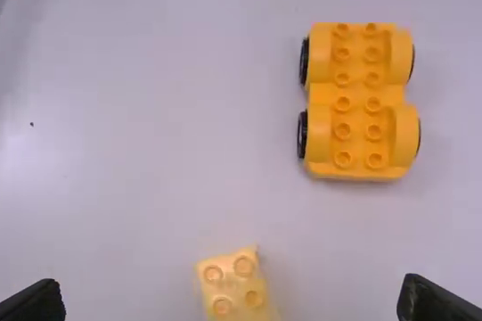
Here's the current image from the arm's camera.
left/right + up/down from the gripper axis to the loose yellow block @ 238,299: Shift 0.5 cm to the right and 5.8 cm down.
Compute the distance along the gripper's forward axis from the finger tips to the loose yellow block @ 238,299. The loose yellow block @ 238,299: 5.4 cm.
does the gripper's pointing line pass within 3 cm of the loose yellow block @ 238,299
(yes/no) no
